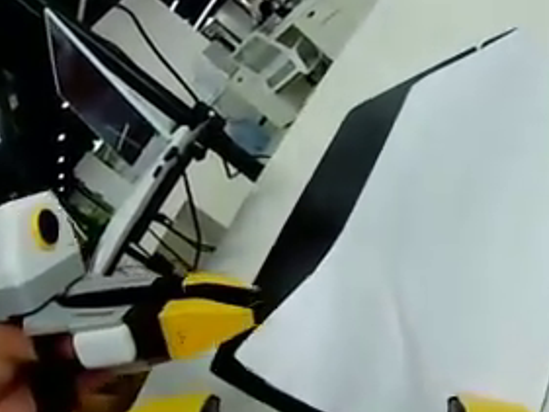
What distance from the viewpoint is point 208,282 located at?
0.248 meters

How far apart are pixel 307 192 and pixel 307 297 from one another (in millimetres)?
155

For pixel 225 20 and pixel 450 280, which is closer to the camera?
pixel 450 280

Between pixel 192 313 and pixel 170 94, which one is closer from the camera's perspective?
pixel 192 313

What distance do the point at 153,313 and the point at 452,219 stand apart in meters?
0.166

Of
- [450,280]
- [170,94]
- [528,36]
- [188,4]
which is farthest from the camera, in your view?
[188,4]

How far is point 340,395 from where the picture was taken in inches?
7.38

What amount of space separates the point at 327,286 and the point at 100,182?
5781 millimetres

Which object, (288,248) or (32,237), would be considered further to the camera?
(288,248)

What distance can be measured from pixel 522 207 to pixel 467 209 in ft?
0.115

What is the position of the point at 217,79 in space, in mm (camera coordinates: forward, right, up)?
(3985, -583, 1267)

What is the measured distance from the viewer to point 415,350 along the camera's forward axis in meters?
0.166

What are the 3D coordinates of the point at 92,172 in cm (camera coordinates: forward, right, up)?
(548.0, -259.2, 48.6)

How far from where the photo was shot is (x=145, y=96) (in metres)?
0.632

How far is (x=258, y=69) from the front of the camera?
3335 mm

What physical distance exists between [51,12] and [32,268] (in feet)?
1.228

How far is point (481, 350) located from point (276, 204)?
1.157 feet

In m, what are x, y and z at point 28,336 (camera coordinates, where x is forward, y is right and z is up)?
(0.199, -0.144, -0.072)

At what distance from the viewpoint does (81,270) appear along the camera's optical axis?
10.39 inches

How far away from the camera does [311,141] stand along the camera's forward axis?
1.708ft

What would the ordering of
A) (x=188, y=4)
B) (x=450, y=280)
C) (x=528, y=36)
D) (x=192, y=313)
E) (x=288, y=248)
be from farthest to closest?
(x=188, y=4), (x=288, y=248), (x=528, y=36), (x=192, y=313), (x=450, y=280)

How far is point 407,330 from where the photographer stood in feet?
0.583

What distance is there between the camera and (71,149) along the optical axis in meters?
5.446
